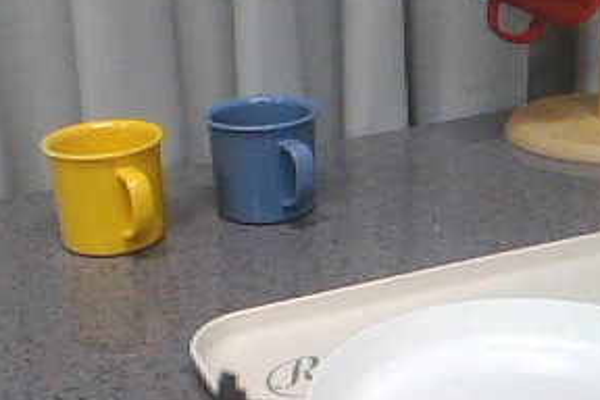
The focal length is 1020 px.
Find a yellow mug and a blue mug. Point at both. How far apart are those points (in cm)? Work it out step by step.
Yellow mug: pixel (103, 159), depth ≈ 60.3 cm
Blue mug: pixel (261, 134), depth ≈ 63.5 cm
Difference in the image plane ≈ 9.7 cm
Depth difference = 63.5 - 60.3 = 3.2 cm
Total distance = sqrt(difference in the image plane^2 + depth difference^2) = sqrt(9.7^2 + 3.2^2) = 10.2 cm
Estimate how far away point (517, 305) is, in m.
0.480
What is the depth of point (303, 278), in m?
0.582
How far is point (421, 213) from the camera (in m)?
0.658
